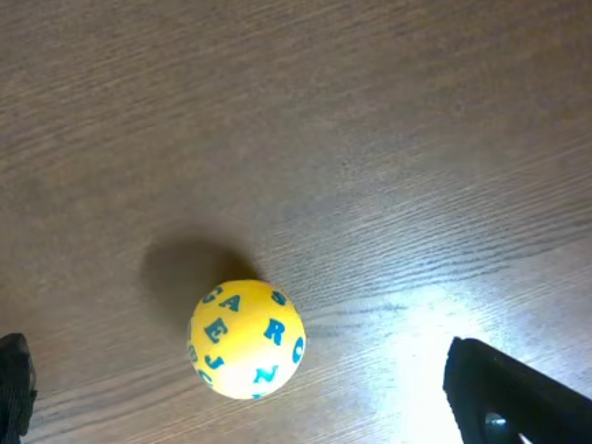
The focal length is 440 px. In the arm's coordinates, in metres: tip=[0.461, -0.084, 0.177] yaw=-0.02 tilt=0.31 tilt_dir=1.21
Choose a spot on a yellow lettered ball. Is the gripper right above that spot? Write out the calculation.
Yellow lettered ball: at (246, 334)
Where the gripper would land: (213, 213)
Gap right in the image ≈ 0.015 m
Gap up in the image ≈ -0.053 m
Image right, in the arm's axes = (cos(yaw), sin(yaw)) = (cos(-0.02), sin(-0.02)) = (1.000, -0.020)
Image up, in the arm's axes = (-sin(yaw), cos(yaw)) = (0.020, 1.000)
Move = gap right × image right + gap up × image up = 0.015 × (1.000, -0.020) + (-0.053) × (0.020, 1.000) = (0.014, -0.053) m
Goal = tip + move = (0.461, -0.084) + (0.014, -0.053) = (0.475, -0.137) m
Distance to move = √(0.014² + (-0.053)²) = 0.055 m
Lined up (within 0.02 m)? 0.055 ≥ 0.02, so no
